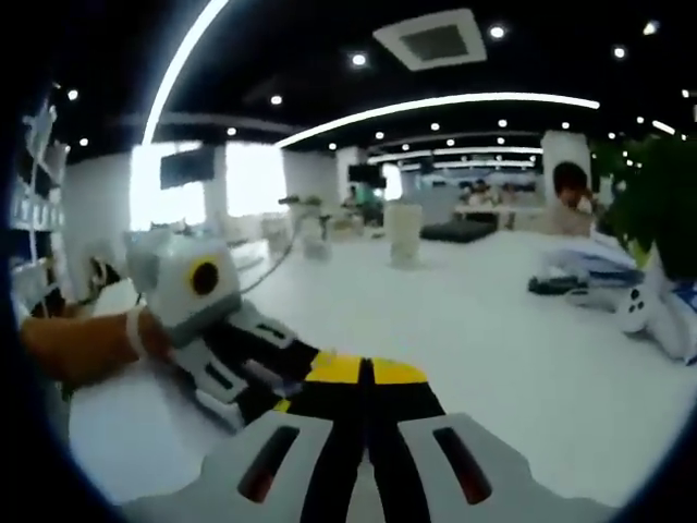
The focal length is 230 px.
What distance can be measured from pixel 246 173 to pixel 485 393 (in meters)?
5.26

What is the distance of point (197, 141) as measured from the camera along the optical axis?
3.30 metres

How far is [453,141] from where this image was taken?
200.07 inches

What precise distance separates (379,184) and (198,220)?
3547 mm

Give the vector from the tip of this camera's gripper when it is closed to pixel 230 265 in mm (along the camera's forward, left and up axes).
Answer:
(20, 106, 48)

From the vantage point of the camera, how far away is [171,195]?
114.99 inches

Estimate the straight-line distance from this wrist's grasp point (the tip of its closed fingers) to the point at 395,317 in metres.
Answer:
0.15

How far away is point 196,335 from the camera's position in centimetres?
12.1

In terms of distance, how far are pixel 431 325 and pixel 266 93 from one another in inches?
165.86

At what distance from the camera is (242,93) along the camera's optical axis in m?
2.74

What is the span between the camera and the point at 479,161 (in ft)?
16.34

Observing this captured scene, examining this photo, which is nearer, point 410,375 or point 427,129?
point 410,375

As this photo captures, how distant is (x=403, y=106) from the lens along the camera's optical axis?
11.866ft

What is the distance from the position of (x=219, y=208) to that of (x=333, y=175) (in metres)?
3.46

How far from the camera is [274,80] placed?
258.8 cm

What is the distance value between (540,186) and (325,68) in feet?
15.43

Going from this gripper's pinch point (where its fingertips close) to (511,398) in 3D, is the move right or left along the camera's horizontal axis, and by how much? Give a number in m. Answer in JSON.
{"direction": "right", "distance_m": 0.099}

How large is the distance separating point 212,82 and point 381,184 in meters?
3.56

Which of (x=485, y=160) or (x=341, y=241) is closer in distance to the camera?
(x=341, y=241)

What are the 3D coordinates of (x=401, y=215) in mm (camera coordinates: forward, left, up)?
(455, -77, 78)

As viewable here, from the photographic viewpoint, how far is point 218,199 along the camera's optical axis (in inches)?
151.66

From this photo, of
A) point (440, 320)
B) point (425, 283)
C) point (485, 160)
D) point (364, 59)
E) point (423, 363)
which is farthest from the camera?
point (485, 160)

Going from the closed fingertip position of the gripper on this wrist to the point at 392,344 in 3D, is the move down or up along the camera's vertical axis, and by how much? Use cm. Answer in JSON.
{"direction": "down", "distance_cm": 3.5}

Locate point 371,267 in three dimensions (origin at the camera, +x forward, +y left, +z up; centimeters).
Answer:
(49.4, -2.0, -2.8)

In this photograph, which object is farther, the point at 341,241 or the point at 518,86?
the point at 518,86

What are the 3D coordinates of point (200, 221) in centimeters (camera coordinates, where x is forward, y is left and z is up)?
(356.3, 303.4, 61.4)

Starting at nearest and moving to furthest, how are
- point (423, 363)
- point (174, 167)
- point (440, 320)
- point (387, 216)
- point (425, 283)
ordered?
point (423, 363) < point (440, 320) < point (425, 283) < point (387, 216) < point (174, 167)
